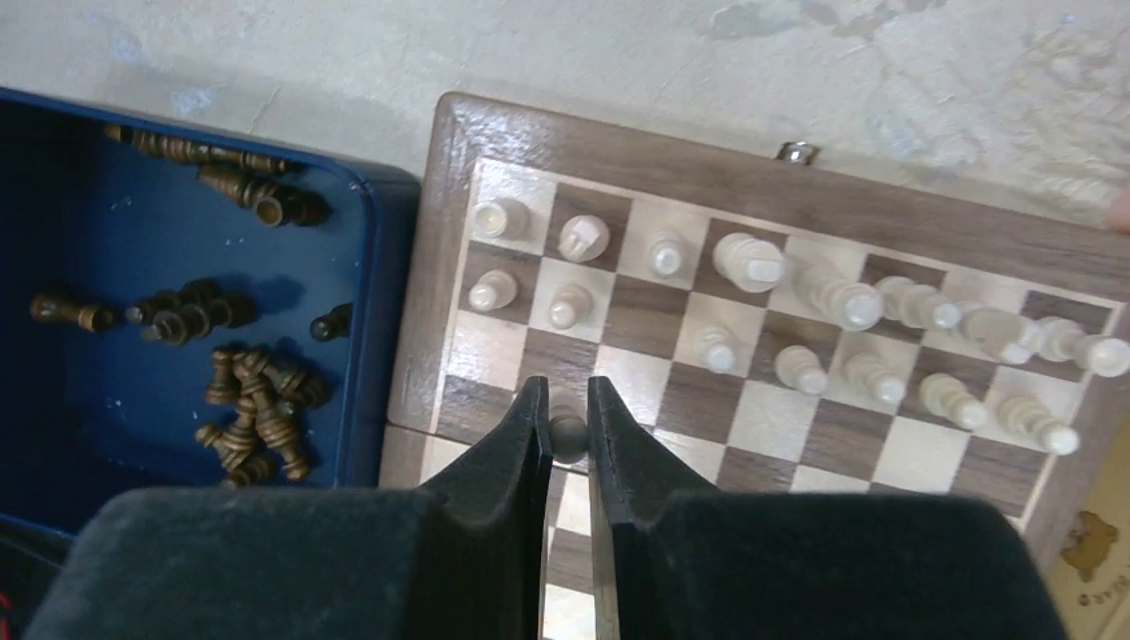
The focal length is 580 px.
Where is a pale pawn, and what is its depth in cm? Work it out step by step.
Pixel: (952, 403)
Endpoints: (920, 384), (987, 417)
Size in the image = √((987 - 920)² + (417 - 384)²) = 75 px
Actual size ≈ 2.7 cm
Distance = focal length × actual size / size in the image = 580 × 2.7 / 75 = 20.9 cm
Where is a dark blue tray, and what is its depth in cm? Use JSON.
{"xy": [119, 230], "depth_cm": 28.0}
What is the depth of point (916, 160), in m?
0.233
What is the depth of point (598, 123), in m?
0.221
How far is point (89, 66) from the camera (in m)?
0.265
